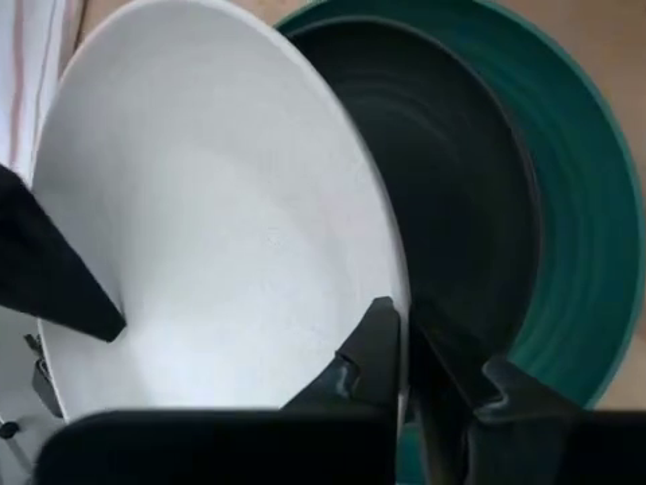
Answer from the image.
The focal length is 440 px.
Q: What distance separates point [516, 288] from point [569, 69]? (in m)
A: approx. 0.092 meters
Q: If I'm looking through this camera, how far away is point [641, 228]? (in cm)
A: approx. 16.7 centimeters
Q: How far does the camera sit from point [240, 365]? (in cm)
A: approx. 17.7 centimeters
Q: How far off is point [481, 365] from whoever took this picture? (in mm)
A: approx. 66 millimeters
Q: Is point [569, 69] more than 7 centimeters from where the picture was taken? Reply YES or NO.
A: YES
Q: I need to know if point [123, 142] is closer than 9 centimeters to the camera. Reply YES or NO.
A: NO
